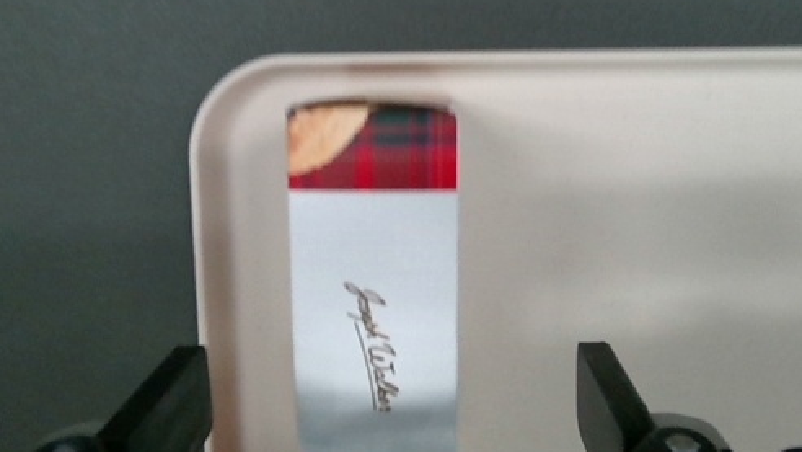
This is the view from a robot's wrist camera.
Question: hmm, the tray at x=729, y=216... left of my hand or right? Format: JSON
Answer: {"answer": "right"}

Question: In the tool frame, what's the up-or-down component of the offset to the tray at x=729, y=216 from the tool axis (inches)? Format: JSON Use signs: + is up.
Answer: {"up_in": 0.7}

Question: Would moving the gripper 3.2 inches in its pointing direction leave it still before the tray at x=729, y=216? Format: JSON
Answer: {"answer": false}

